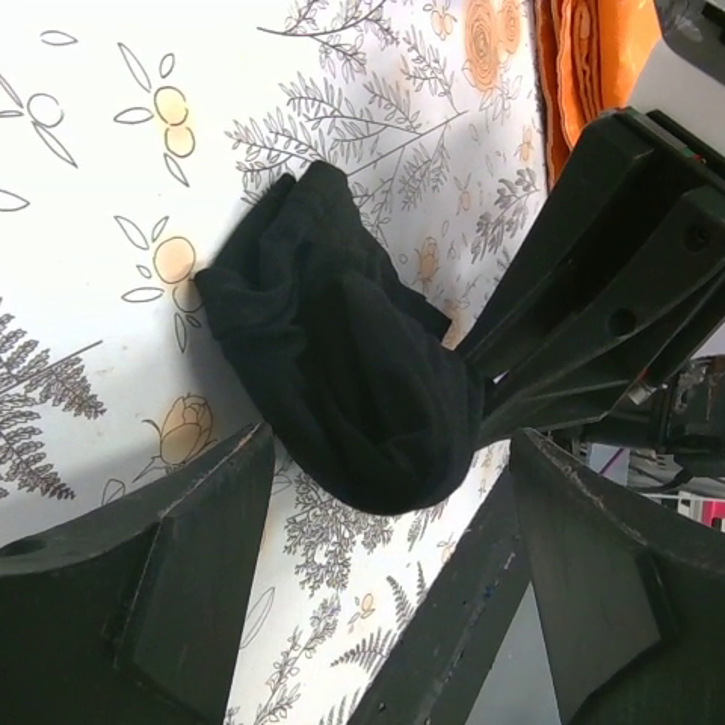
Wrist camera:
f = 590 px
Operator: How much further along its pointing direction must the tool tip go to reach the level of the orange cloth seen at (594,49)? A rough figure will do.
Robot: 290 mm
Operator: Tell me the sideways offset of the orange cloth seen at (594,49) relative to the end effector. A rough figure will do.
Robot: 118 mm right
